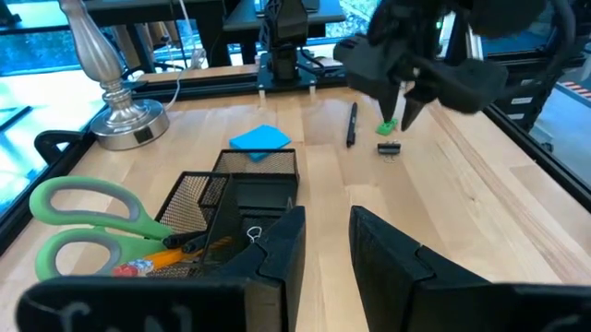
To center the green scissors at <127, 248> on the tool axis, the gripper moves 13 centimetres to the left and 7 centimetres down.
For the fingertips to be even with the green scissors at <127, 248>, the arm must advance 8 centimetres.
